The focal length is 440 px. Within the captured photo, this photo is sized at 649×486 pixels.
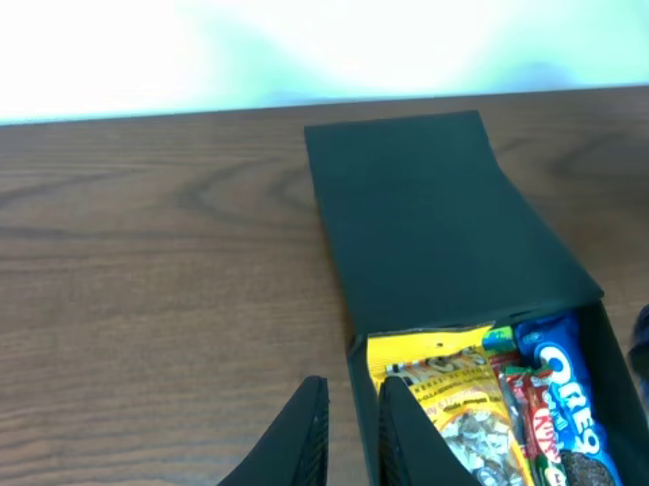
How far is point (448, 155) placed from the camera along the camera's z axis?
0.46 meters

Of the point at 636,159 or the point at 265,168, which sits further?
the point at 636,159

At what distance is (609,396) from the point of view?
32.9 centimetres

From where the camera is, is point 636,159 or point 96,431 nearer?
point 96,431

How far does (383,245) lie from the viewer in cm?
37.9

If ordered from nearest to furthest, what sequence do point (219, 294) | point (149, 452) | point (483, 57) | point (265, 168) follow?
1. point (149, 452)
2. point (219, 294)
3. point (265, 168)
4. point (483, 57)

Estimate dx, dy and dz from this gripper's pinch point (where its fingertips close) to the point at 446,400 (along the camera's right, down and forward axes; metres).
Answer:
(0.079, 0.074, 0.199)

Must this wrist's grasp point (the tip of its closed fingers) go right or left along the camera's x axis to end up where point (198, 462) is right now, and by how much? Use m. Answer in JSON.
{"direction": "left", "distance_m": 0.104}

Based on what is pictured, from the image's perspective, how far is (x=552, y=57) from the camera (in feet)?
1.62

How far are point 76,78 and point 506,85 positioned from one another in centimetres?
47.0

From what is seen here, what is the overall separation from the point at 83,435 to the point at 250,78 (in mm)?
360

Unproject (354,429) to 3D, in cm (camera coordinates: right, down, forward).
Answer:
(2.6, 15.6, 36.3)

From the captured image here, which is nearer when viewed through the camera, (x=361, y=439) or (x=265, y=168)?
(x=361, y=439)

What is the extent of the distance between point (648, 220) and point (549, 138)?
138 millimetres

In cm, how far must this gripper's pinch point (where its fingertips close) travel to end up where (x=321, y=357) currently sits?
29.5

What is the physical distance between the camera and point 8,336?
14.82 inches

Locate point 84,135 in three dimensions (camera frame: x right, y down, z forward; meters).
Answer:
(-0.239, -0.108, 0.452)

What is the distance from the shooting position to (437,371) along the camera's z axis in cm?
30.5

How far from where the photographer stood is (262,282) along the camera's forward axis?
405 millimetres

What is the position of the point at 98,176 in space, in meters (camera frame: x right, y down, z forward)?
(-0.218, -0.065, 0.436)

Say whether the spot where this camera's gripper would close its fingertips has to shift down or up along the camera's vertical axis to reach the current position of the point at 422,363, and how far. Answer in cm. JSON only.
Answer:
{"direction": "down", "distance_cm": 5.3}

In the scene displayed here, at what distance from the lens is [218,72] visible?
0.45m

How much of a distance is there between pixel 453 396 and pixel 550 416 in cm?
10.6

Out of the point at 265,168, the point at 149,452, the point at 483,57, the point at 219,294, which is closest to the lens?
the point at 149,452

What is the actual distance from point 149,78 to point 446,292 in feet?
1.17

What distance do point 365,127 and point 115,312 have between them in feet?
0.99

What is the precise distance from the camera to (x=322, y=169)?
0.45 m
